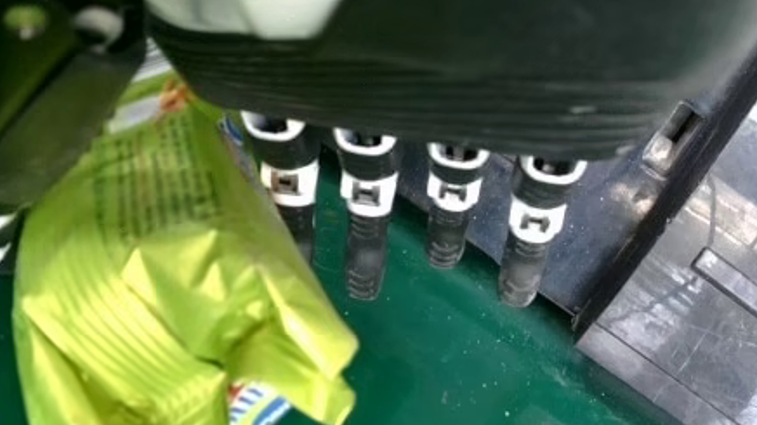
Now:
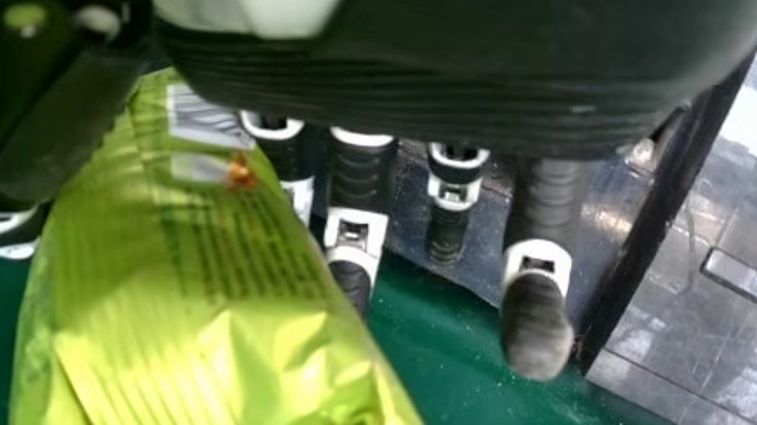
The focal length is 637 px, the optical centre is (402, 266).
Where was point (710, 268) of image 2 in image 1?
[700, 265]
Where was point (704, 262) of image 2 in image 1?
[695, 259]
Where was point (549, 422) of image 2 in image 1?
[537, 380]
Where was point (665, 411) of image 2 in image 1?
[642, 388]
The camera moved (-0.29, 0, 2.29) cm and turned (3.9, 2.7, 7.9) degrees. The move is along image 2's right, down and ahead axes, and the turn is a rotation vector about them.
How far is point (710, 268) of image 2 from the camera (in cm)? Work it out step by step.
Same point in image 1: (700, 265)
Lens distortion: too large to triangulate
Estimated depth ≈ 17.0 cm
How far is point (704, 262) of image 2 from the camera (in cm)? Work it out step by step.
Same point in image 1: (695, 259)
Lens distortion: too large to triangulate
Estimated depth ≈ 17.0 cm
